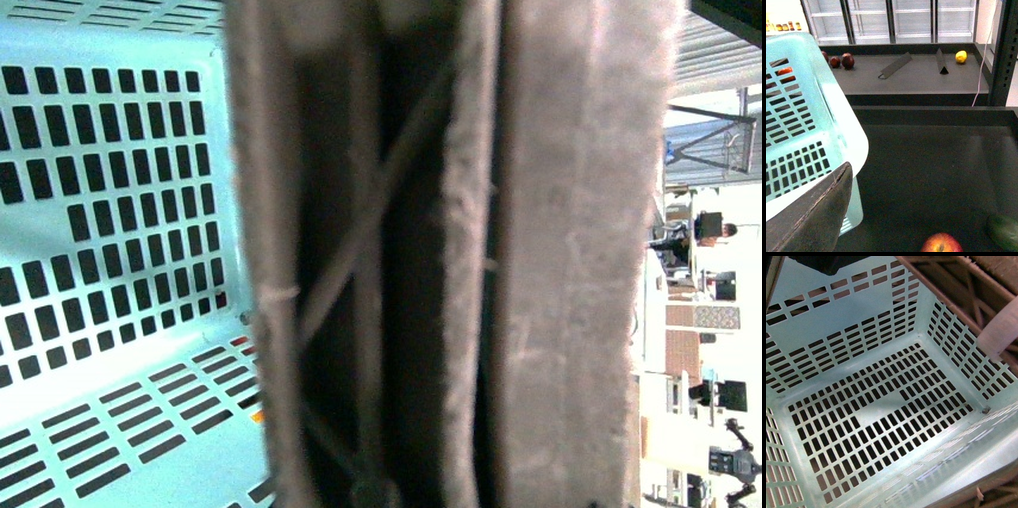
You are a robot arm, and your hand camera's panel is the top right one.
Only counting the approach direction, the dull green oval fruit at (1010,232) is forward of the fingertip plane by 0.181 m.
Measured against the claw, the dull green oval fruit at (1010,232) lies right.
